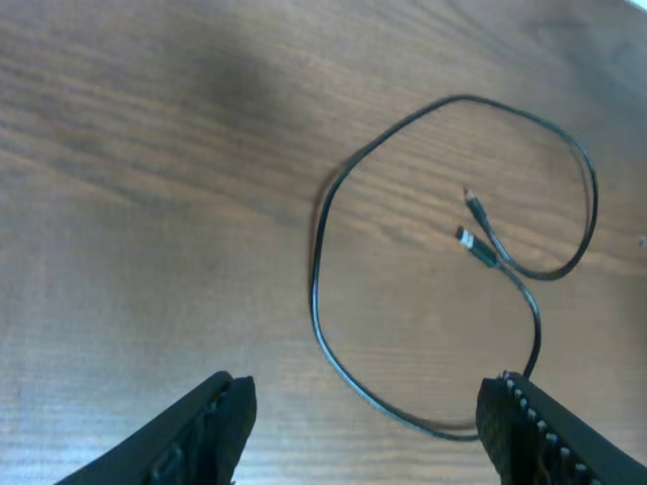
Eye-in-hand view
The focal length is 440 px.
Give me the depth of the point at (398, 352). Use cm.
31.7 cm.

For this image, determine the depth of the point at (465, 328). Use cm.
34.1 cm.

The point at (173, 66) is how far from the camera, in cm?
29.7 cm.

